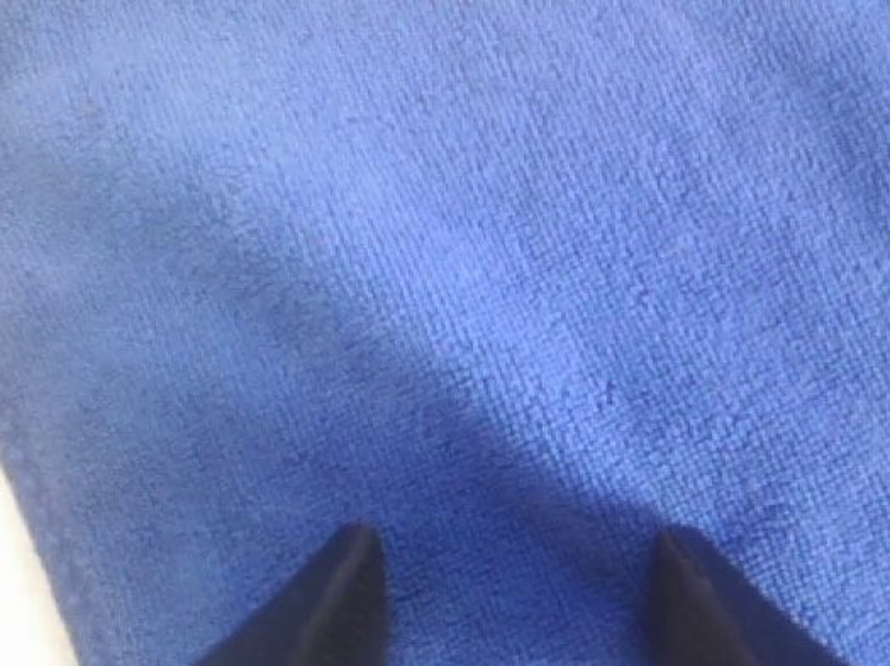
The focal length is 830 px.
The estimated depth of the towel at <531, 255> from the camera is 0.12 m.
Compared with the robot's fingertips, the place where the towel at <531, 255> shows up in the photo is higher.
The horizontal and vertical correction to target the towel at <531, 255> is 0.00 m to the right and 0.05 m up.
